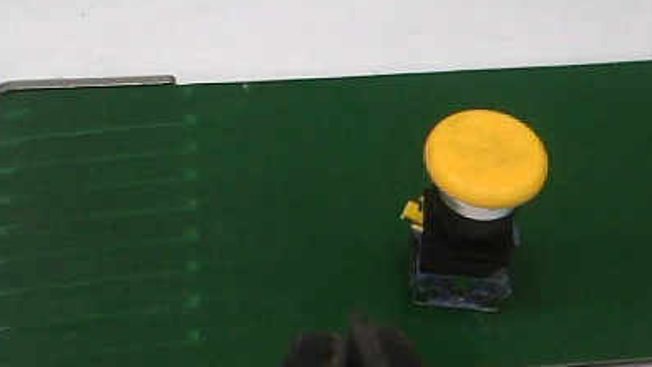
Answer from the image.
### How wide should I open the fingers to get around the yellow button located at <483, 158>?
Options: 0.022m | 0.065m | 0.038m | 0.110m
0.038m

### The yellow button located at <483, 158> or the green conveyor belt, which one's closer?
Options: the green conveyor belt | the yellow button
the yellow button

